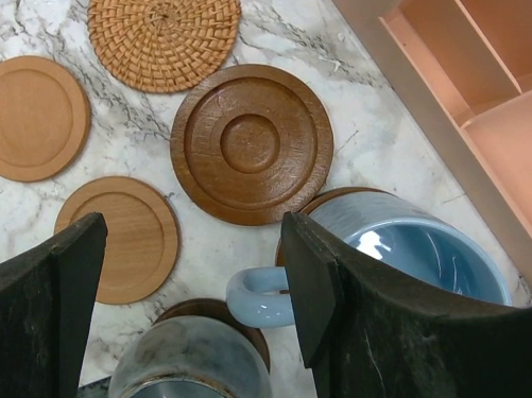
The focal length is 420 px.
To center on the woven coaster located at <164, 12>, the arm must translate left.
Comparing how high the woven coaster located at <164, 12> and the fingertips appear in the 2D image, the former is higher.
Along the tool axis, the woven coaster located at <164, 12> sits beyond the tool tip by 18.9 centimeters.
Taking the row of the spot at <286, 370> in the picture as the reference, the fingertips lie above it.
